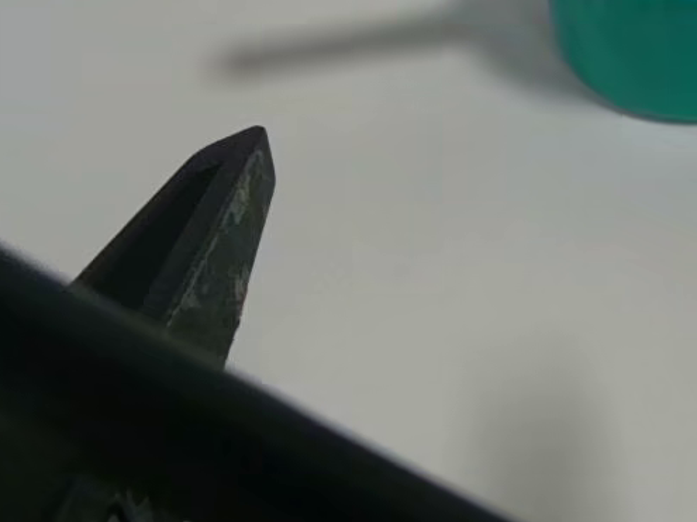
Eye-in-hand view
Q: I'm trying to tell which is farther from the camera, point (x=356, y=47) or point (x=627, y=139).
1. point (x=356, y=47) 2. point (x=627, y=139)
A: 1
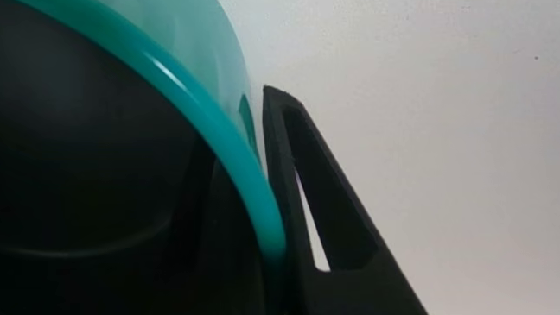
Q: I'm trying to tell which is farther from the camera, point (x=22, y=314) or point (x=435, y=223).
1. point (x=435, y=223) 2. point (x=22, y=314)
A: 1
